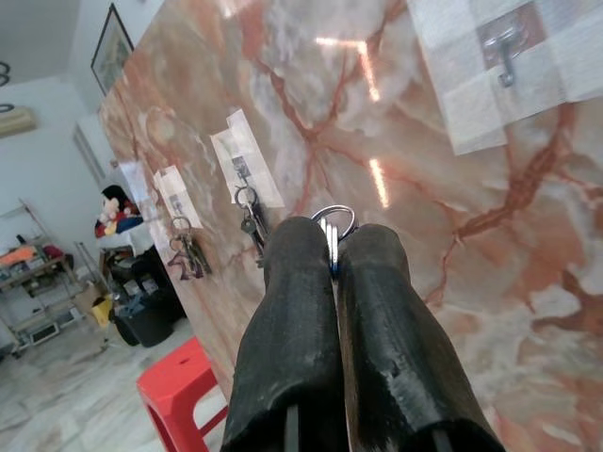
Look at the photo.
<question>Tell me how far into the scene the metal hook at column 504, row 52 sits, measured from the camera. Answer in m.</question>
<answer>0.214</answer>
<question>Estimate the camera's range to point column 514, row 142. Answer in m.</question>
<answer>0.229</answer>
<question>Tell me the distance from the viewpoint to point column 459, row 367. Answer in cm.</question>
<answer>6.3</answer>
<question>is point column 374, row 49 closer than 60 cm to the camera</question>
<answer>yes</answer>
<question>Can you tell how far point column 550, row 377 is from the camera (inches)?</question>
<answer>10.7</answer>
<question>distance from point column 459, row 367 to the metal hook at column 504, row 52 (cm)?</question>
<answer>21.4</answer>
